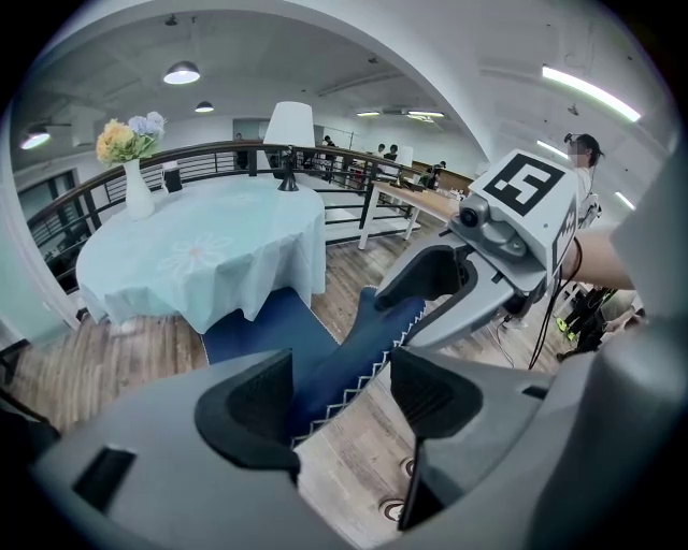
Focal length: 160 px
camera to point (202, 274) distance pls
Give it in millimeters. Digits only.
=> 228
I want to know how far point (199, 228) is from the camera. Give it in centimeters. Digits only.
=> 31.4
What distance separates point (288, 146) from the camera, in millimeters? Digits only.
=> 561
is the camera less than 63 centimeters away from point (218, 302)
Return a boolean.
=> true
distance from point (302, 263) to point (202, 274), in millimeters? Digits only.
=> 268
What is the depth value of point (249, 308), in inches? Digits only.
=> 14.3
